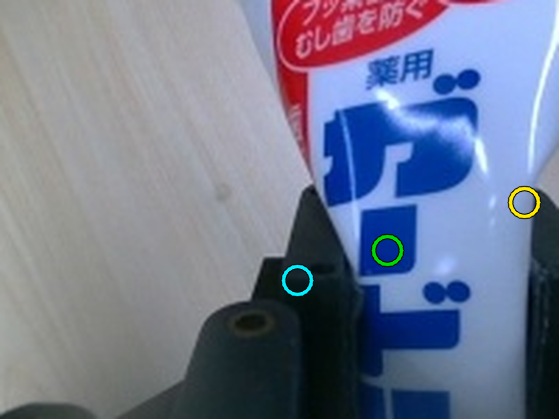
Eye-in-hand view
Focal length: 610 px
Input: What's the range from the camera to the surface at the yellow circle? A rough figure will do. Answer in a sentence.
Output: The surface at the yellow circle sits about 74 mm away.
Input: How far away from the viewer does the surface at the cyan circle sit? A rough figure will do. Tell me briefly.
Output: About 77 mm.
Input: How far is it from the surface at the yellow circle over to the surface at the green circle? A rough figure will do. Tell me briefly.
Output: Somewhere around 19 mm.
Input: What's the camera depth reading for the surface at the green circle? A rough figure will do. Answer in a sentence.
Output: The camera is 79 mm from the surface at the green circle.
